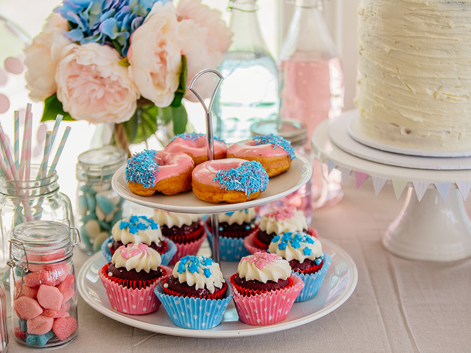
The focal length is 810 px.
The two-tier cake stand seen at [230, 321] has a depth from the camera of 79.1 cm.
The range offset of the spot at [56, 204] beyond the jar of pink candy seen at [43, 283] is 11.5 cm.
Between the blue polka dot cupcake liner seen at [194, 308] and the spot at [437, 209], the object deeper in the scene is the spot at [437, 209].
